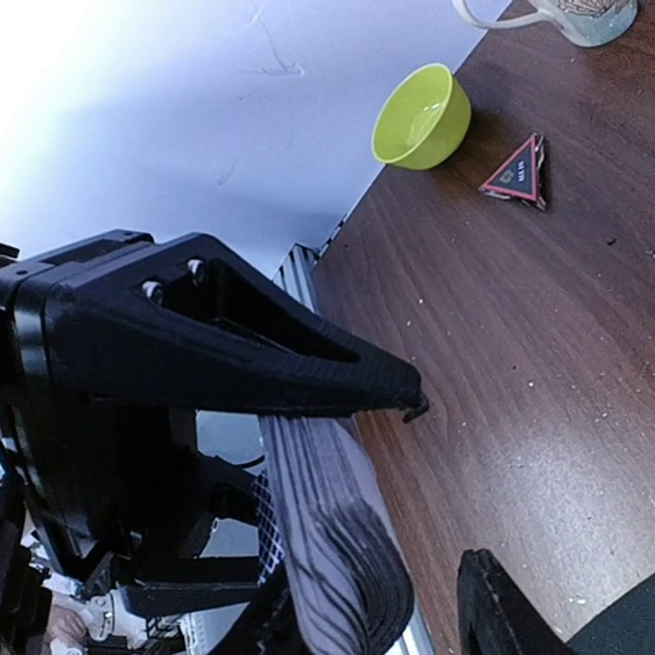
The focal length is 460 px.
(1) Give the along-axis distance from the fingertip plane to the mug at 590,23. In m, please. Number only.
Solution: 0.294
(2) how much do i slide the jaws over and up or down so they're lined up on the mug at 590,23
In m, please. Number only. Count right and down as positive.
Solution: [0.163, -0.190]
